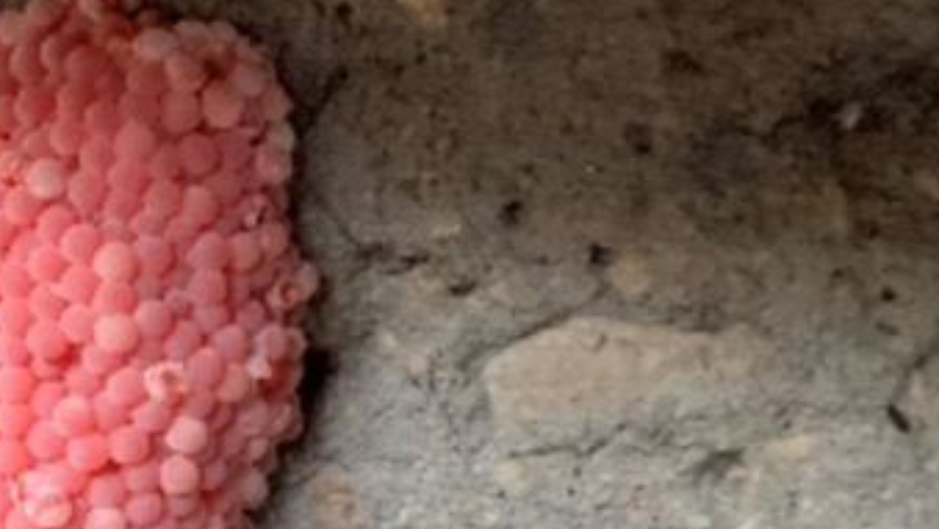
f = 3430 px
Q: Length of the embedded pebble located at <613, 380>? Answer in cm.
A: 1.6 centimeters
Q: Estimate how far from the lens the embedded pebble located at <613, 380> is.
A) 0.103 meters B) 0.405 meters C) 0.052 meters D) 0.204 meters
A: D
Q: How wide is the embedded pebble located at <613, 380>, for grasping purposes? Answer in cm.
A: 0.7 centimeters
